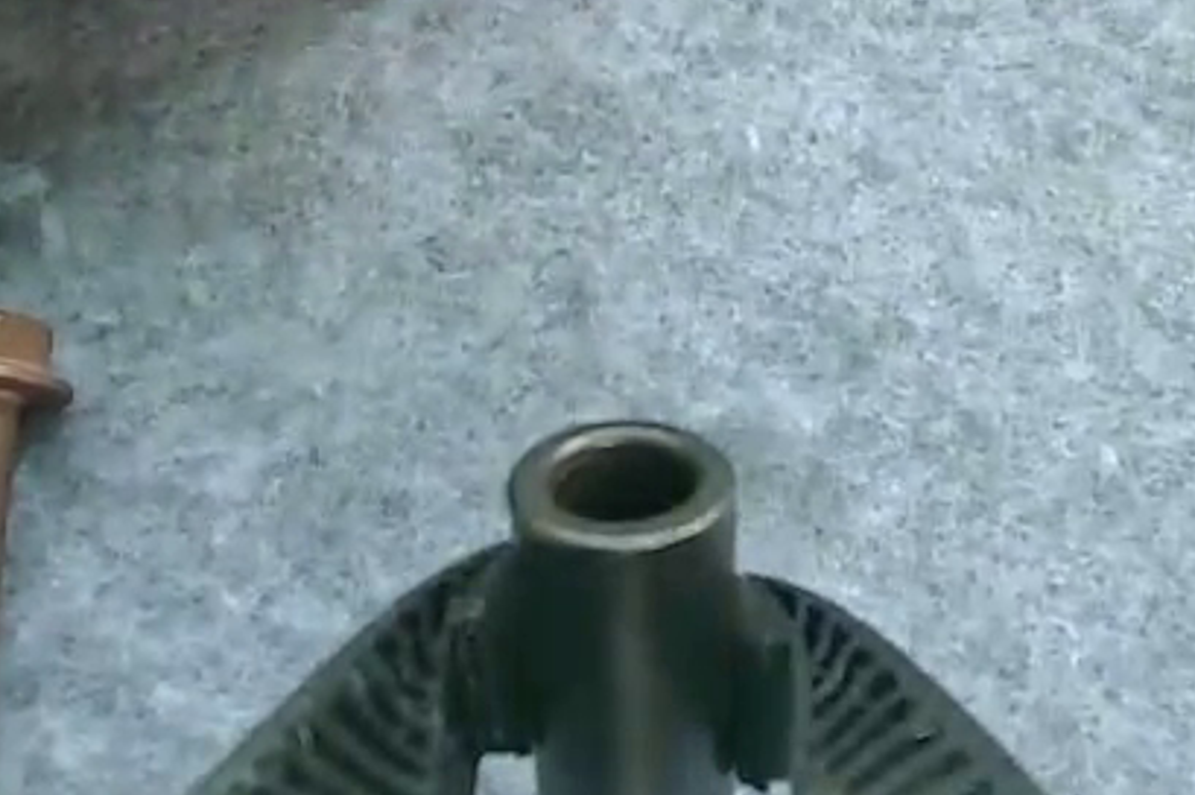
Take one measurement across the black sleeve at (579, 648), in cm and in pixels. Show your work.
Physical size ≈ 2.2 cm
Edges: (484, 667), (751, 616)
Size in the image = √((751 - 484)² + (667 - 616)²) = 272 px
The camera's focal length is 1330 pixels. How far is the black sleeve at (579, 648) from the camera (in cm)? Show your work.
Depth = focal length · physical size / size in the image = 1330 · 2.2 / 272 = 10.8 cm
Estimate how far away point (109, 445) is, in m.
0.164
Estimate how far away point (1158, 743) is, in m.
0.156
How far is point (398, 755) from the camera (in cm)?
9.4
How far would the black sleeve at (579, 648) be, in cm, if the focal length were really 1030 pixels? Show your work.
Depth = focal length · physical size / size in the image = 1030 · 2.2 / 272 = 8.3 cm
